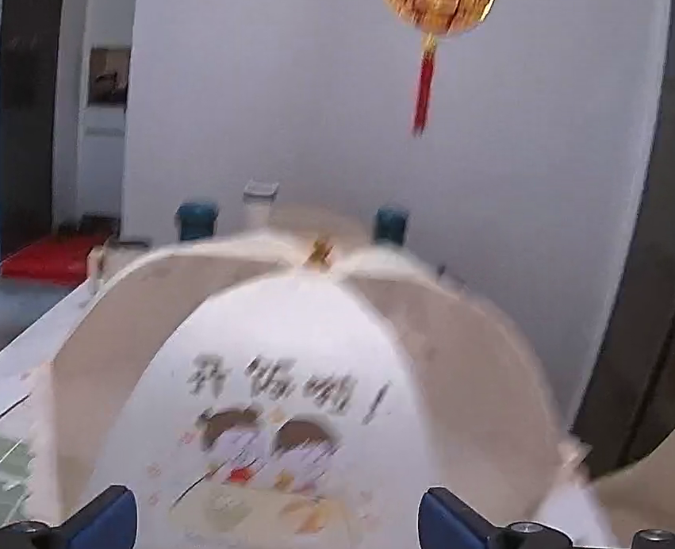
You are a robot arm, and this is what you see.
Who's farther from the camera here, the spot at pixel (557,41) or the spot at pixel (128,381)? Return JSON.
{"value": "spot at pixel (557,41)"}
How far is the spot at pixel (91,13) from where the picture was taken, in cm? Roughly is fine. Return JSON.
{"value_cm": 372}
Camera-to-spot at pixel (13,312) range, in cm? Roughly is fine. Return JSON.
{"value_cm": 274}
